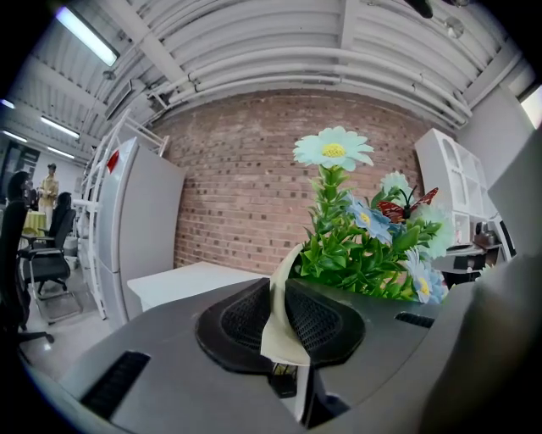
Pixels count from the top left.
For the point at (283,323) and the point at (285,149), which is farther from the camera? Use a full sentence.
Looking at the point at (283,323) and the point at (285,149), the one further back is the point at (285,149).
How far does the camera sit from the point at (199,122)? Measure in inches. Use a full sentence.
The distance between the lens and the point at (199,122) is 44.7 inches.
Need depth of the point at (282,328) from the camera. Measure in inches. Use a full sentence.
The point at (282,328) sits 3.2 inches from the camera.
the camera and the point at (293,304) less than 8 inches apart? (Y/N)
Y
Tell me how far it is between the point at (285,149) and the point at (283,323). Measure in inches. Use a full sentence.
The Euclidean distance from the point at (285,149) to the point at (283,323) measures 41.3 inches.
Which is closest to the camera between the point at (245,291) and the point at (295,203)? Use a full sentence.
Comparing the point at (245,291) with the point at (295,203), the nearer to the camera is the point at (245,291).
